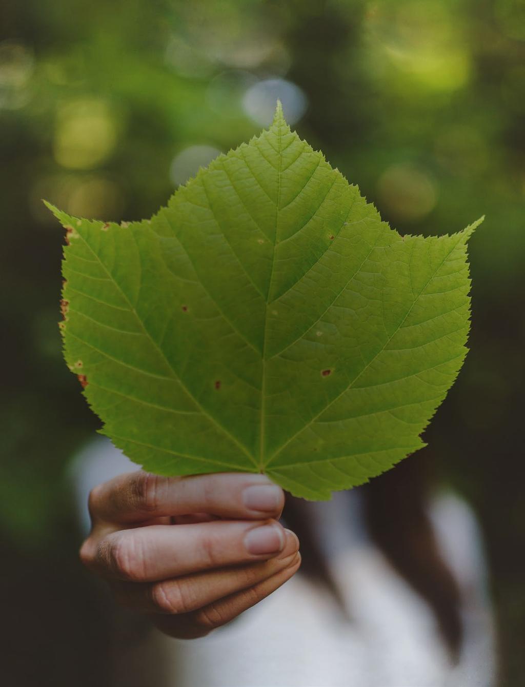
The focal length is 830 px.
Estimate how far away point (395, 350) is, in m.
0.244
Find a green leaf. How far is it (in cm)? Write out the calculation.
Location: (265, 322)
Endpoints: (62, 305), (464, 336)
Apparent size = √((464 − 62)² + (336 − 305)²) = 403 px
Physical size ≈ 11.8 cm
Depth = focal length × physical size / apparent size = 830 × 11.8 / 403 = 24.3 cm
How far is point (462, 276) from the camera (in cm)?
24.1
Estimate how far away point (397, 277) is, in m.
0.241
